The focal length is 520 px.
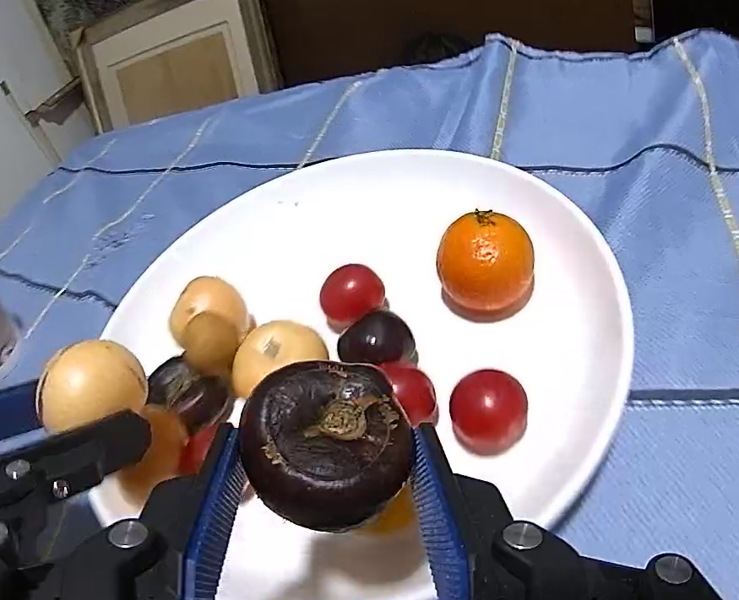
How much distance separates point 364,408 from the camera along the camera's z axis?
11.4 centimetres

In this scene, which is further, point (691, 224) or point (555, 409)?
point (691, 224)

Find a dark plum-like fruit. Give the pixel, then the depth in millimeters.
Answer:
[376, 339], 214 millimeters

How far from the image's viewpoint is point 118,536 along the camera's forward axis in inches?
2.75

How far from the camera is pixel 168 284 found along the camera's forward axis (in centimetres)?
28.8

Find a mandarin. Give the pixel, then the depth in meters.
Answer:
(486, 261), 0.218 meters

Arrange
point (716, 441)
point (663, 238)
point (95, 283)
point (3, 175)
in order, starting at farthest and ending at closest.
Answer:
1. point (3, 175)
2. point (95, 283)
3. point (663, 238)
4. point (716, 441)

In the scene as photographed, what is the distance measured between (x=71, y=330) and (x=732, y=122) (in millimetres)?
496

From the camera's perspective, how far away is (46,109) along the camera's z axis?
124.9cm

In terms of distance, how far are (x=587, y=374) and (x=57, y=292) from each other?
38.3 centimetres

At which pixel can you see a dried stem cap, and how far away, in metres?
(341, 420), 0.111 metres

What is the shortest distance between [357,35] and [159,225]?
0.914 metres

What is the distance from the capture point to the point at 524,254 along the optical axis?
0.718ft

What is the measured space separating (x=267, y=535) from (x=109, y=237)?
314mm

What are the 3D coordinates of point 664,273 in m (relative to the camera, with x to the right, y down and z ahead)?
(0.149, -0.013, 0.231)

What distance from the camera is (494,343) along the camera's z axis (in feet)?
0.745

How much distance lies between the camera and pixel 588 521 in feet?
0.552

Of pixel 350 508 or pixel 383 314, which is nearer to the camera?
pixel 350 508

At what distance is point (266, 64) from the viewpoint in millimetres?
1132

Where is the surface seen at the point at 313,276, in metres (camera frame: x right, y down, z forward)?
(-0.031, -0.013, 0.289)
